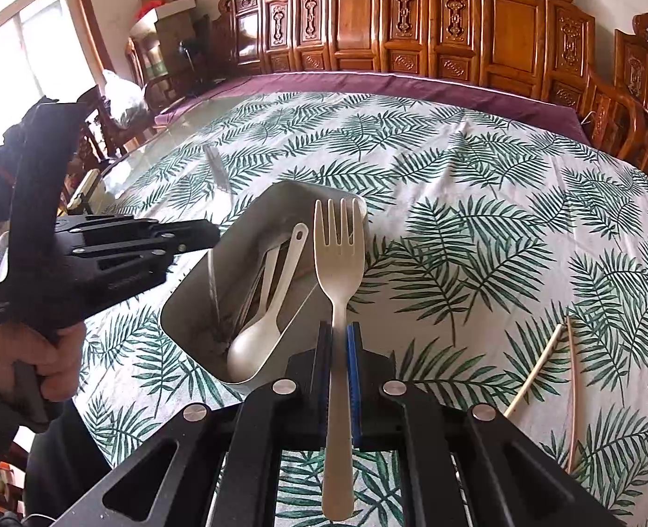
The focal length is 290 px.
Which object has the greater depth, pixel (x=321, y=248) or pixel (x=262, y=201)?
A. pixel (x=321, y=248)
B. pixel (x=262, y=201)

B

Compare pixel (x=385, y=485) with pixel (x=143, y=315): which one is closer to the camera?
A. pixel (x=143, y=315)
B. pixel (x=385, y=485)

B

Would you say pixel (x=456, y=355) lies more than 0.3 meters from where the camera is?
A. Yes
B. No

B

